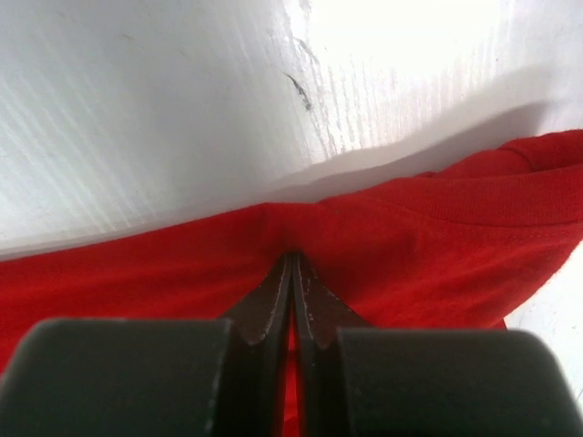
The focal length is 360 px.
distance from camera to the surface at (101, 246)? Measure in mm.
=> around 126 mm
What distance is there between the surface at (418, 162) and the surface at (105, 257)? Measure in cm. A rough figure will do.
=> around 12 cm
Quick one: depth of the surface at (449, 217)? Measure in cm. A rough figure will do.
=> around 12 cm
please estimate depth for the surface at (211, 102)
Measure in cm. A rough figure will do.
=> around 11 cm
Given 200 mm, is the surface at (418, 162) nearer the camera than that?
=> yes
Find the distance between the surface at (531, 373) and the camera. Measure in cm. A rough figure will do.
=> around 3 cm
